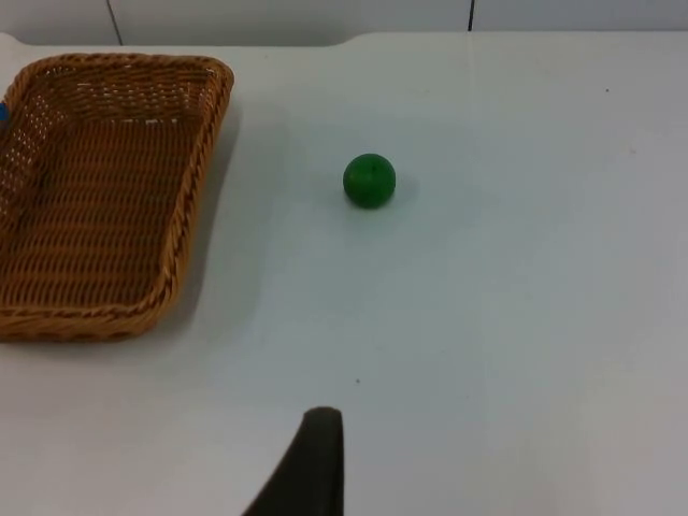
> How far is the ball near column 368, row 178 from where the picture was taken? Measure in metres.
Relative to the camera, the ball near column 368, row 178 sits at a depth of 0.530 metres.
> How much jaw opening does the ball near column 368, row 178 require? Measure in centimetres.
The ball near column 368, row 178 is approximately 4.2 centimetres in width.
